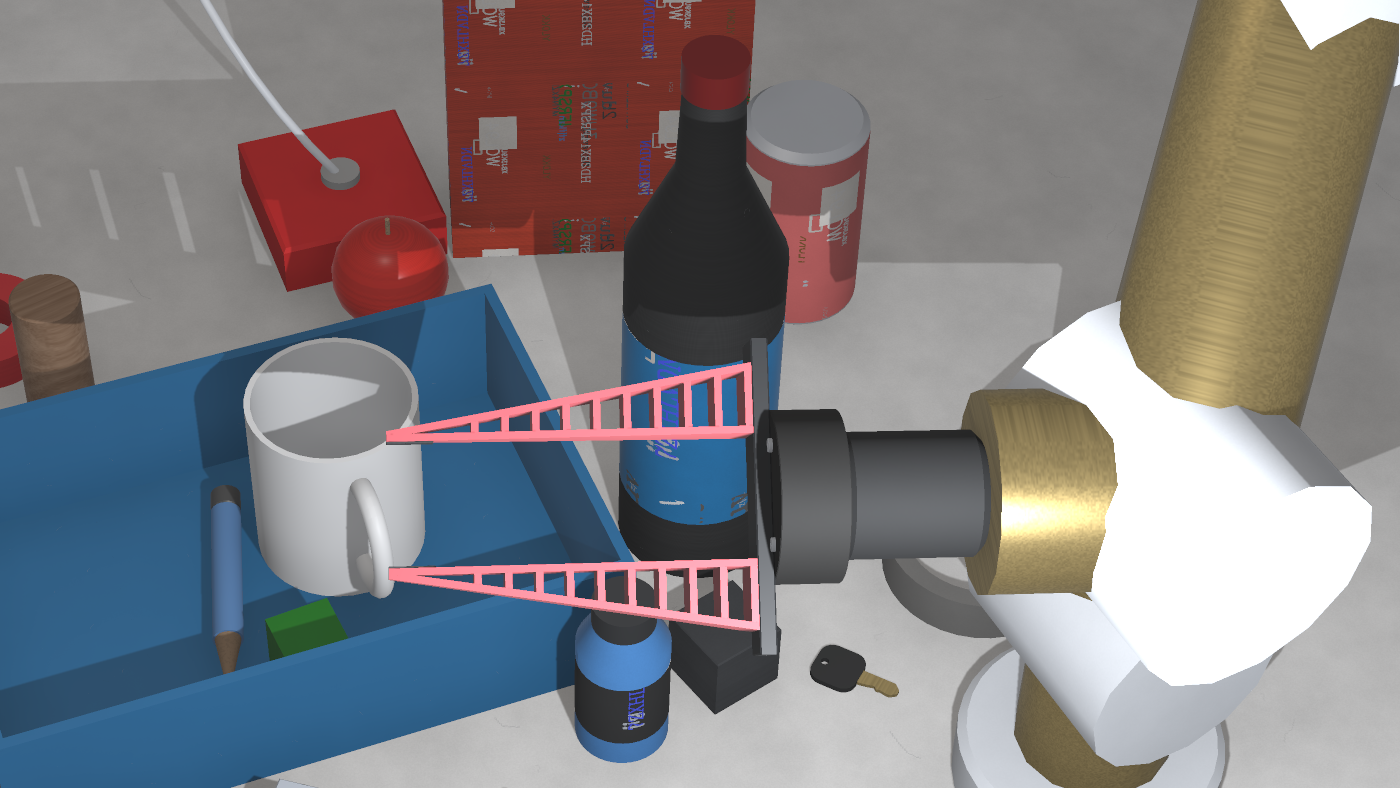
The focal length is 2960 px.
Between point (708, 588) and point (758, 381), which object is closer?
point (758, 381)

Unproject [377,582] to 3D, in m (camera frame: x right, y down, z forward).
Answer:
(-0.151, 0.088, 1.388)

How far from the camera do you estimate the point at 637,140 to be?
5.131 ft

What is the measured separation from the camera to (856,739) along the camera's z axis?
1.40m

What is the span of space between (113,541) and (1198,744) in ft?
1.76

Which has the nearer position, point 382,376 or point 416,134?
point 382,376

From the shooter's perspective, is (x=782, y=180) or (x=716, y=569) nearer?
(x=716, y=569)

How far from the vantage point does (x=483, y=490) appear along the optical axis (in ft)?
4.90

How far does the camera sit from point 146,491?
4.871 feet

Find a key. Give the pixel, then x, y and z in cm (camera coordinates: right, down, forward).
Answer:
(847, 672), at (7.1, 13.4, 141.9)

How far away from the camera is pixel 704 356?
1.35 meters

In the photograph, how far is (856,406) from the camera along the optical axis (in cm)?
154.6

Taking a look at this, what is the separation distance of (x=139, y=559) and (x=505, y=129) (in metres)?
0.30

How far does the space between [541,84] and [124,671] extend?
1.217 feet

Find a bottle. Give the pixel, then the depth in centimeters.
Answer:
(698, 317), 133.1 centimeters

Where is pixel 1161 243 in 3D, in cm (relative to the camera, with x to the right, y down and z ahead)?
(15.9, -5.2, 101.8)

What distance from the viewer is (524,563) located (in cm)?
146.0

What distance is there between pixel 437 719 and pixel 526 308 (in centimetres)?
28.3

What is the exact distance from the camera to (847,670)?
142.0cm
